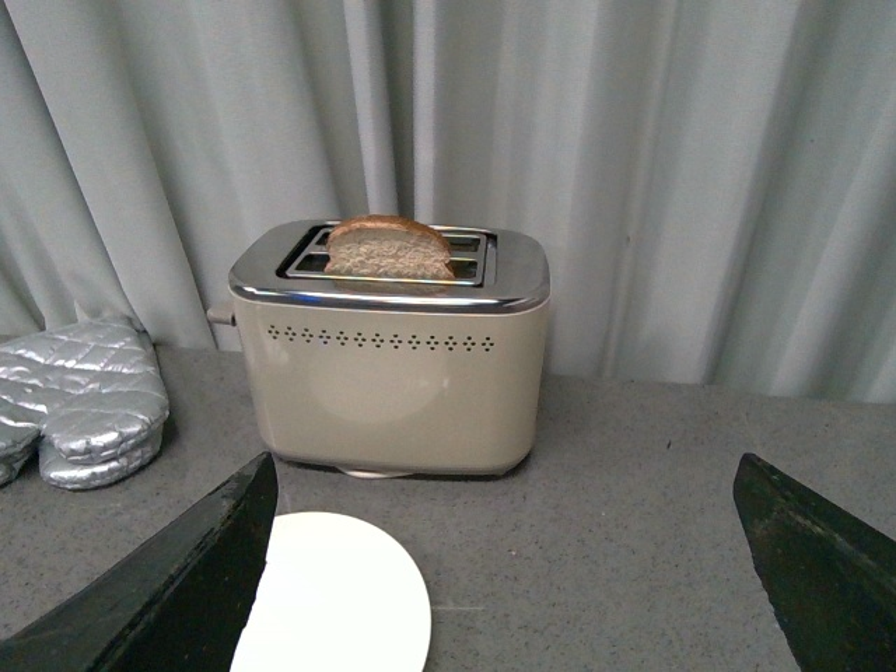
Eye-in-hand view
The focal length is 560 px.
Q1. How far should the hand move laterally to line up with the bread? (Unit: cm) A rough figure will do. Return JSON. Count right as positive.
A1. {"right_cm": -7}

Q2. Would moving the gripper 54 centimeters in its pointing direction leave it still before the bread? Return JSON.
A2. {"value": false}

